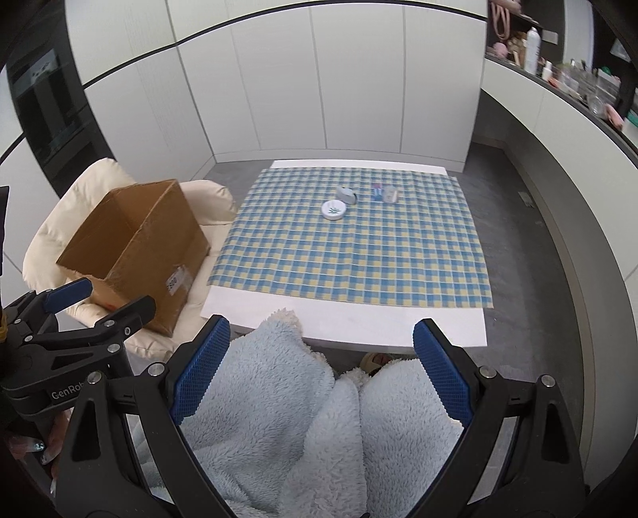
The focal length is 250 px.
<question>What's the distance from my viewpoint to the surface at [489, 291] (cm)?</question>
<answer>40.0 cm.</answer>
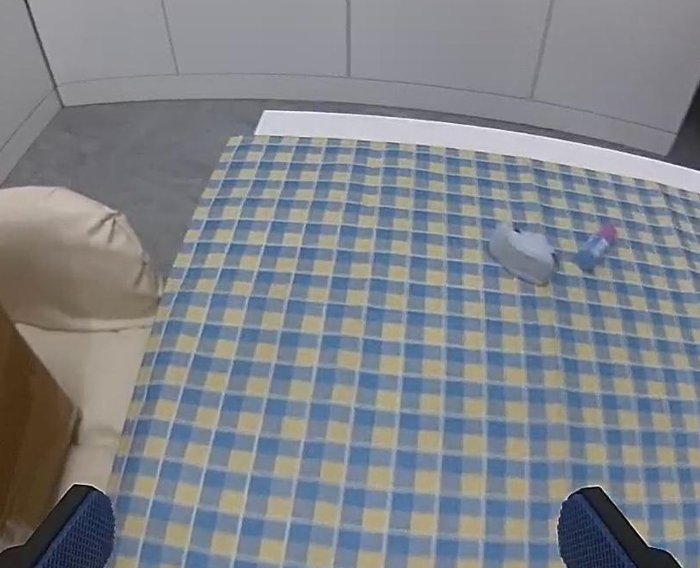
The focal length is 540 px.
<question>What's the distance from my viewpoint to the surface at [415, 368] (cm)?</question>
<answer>36.0 cm.</answer>
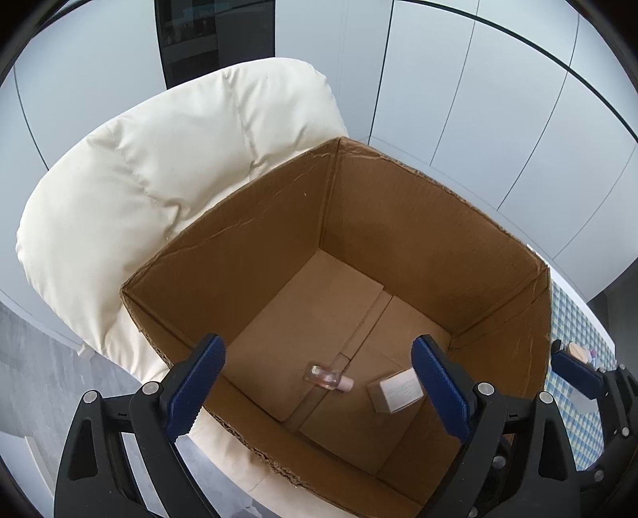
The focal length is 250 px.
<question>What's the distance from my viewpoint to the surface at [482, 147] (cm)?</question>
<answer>91.0 cm.</answer>
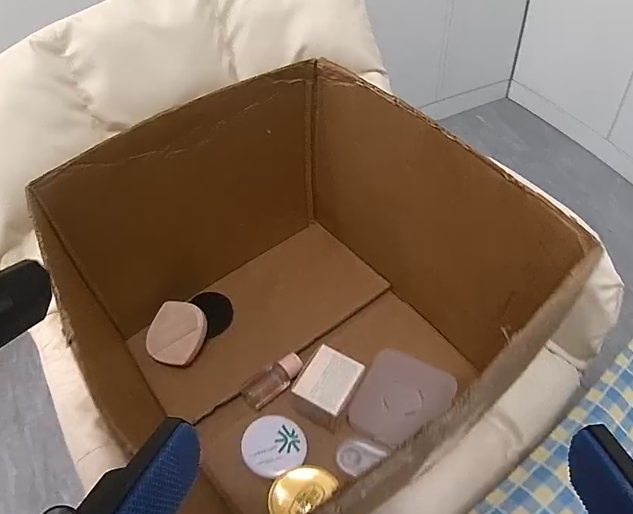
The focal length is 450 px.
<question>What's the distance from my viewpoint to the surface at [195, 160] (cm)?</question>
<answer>38.1 cm.</answer>
